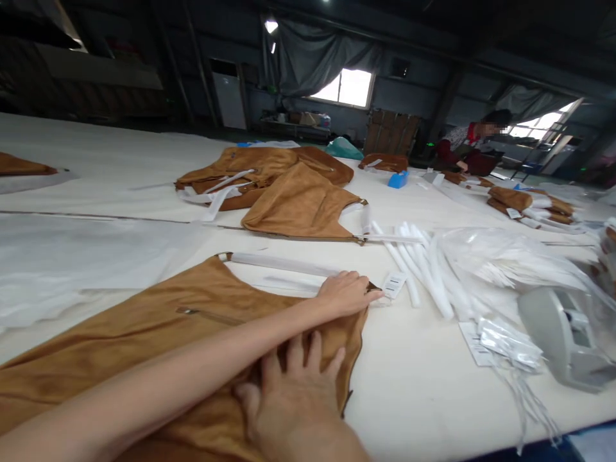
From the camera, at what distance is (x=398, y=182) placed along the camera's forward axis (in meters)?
1.121

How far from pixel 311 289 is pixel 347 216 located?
1.392ft

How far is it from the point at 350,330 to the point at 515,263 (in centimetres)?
44.0

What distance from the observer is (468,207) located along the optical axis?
2.753 feet

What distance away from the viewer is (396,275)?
0.482 meters

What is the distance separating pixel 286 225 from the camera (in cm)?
62.5

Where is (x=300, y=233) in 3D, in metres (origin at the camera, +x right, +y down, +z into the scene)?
(-0.015, 0.008, 0.608)

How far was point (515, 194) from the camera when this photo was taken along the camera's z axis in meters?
0.801

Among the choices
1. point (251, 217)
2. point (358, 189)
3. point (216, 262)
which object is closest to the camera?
point (216, 262)

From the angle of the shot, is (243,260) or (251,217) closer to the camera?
(243,260)

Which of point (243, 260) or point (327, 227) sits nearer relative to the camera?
point (243, 260)

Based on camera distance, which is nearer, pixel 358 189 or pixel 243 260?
pixel 243 260

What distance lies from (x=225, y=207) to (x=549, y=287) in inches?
37.11

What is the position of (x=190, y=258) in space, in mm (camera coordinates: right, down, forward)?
(-247, 81, 573)

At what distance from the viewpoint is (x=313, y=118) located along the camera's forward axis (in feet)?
17.155

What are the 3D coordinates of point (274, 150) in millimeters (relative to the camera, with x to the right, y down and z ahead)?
(-123, -438, 923)

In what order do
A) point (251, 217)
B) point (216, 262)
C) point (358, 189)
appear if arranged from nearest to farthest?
point (216, 262) < point (251, 217) < point (358, 189)

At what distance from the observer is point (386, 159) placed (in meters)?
1.519

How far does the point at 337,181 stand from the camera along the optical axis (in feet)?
3.367

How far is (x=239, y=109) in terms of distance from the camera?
17.446ft

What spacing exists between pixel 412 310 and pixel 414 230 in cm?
33.9

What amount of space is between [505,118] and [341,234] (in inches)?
68.64

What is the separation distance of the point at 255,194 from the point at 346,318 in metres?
0.595
